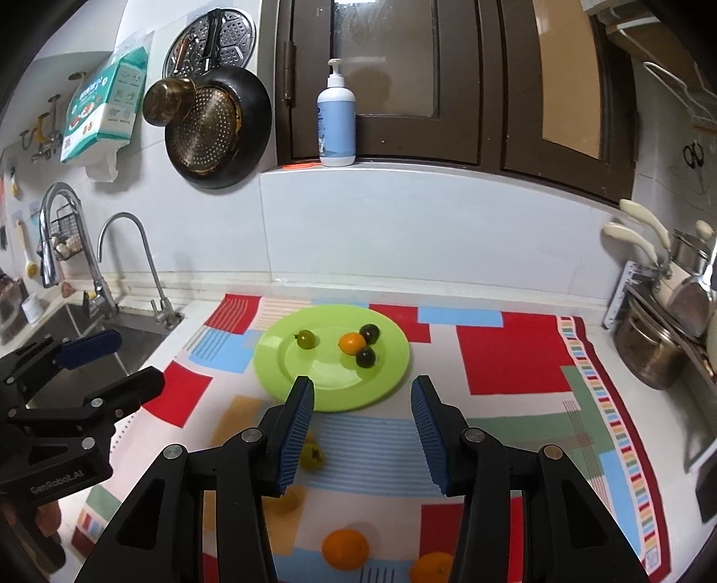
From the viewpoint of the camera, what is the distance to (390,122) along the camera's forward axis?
15.33 inches

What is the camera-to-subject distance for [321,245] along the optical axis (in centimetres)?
45.7

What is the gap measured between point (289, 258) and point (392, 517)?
426mm

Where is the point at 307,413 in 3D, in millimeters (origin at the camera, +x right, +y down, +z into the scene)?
(-22, 42, 103)

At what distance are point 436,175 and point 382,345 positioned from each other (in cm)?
26.8

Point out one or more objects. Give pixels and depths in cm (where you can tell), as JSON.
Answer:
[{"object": "orange", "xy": [345, 550]}, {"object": "plate", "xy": [278, 363], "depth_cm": 36.5}]

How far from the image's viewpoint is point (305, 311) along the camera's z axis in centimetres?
45.6

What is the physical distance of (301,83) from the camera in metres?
0.356

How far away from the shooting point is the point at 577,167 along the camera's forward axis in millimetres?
361

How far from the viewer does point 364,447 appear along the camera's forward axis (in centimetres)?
27.1

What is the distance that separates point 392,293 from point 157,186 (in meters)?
0.530

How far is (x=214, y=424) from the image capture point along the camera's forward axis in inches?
11.15

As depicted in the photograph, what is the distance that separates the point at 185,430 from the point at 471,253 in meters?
0.498

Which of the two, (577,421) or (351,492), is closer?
(351,492)

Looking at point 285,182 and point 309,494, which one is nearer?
point 309,494

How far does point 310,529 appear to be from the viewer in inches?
7.45

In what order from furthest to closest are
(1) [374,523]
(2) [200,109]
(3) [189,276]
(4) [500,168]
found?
1. (3) [189,276]
2. (4) [500,168]
3. (2) [200,109]
4. (1) [374,523]

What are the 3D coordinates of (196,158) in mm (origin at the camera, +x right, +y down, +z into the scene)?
(-272, -245, 344)
